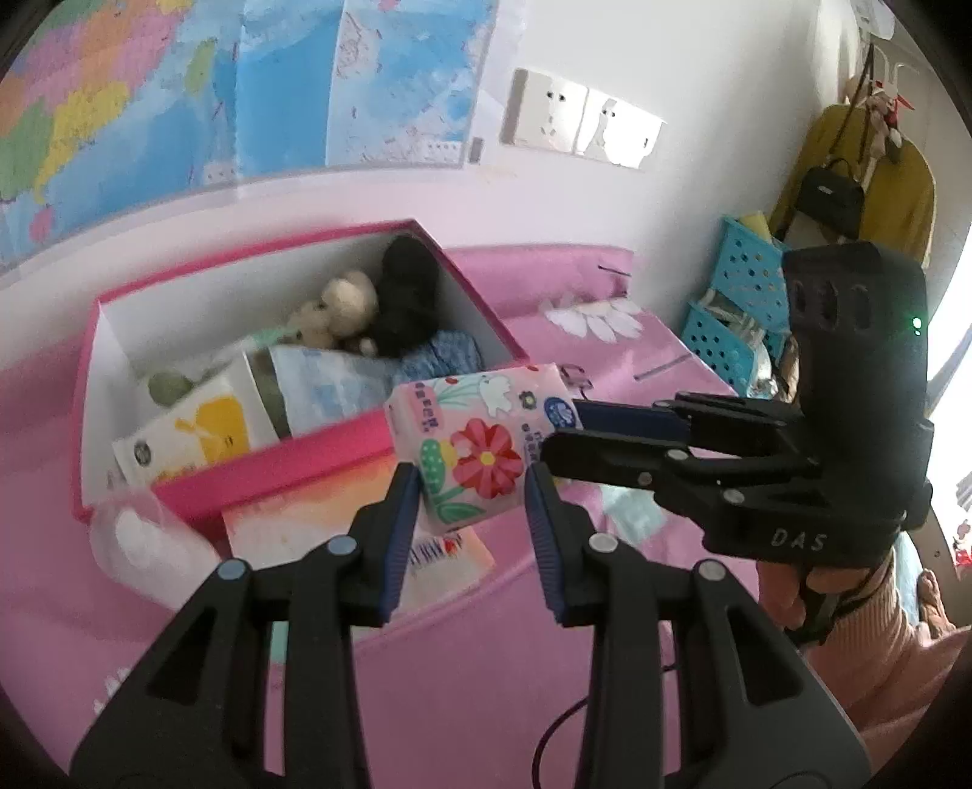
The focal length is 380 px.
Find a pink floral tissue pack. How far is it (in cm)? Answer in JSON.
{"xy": [474, 431], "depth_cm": 12.9}
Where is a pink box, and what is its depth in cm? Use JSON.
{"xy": [200, 305], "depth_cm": 23.7}
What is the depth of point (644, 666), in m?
0.044
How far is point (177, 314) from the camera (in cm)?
22.7
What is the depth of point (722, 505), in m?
0.085
